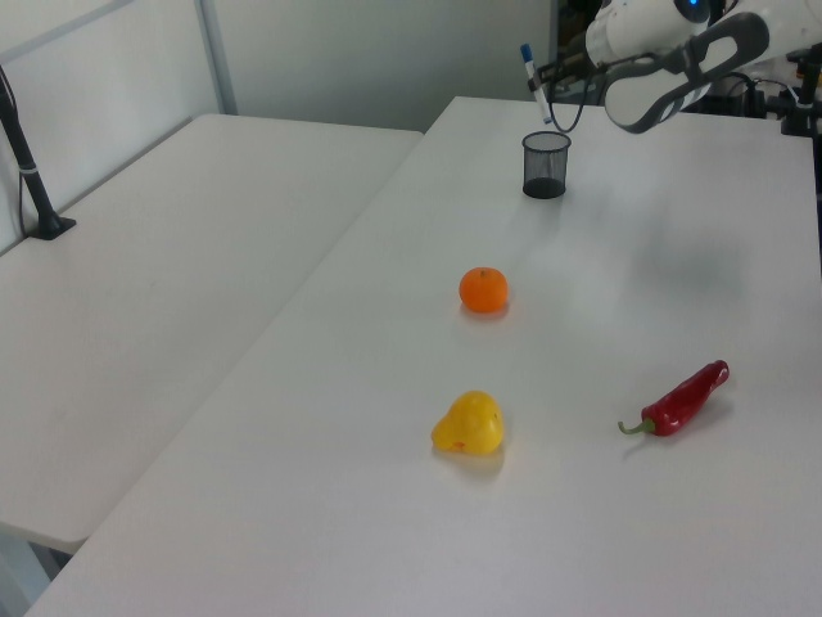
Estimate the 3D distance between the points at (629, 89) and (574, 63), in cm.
19.5
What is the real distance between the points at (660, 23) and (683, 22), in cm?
3.2
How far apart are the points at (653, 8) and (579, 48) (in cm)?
15.9
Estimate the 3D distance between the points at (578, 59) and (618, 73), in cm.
15.6
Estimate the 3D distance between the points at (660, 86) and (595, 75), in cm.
21.9
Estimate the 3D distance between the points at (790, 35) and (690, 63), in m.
0.122
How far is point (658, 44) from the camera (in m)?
1.146
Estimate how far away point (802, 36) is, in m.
0.962
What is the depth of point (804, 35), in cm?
96.0
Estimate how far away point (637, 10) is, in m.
1.138
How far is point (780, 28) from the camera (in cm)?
96.3
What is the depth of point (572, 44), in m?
1.276
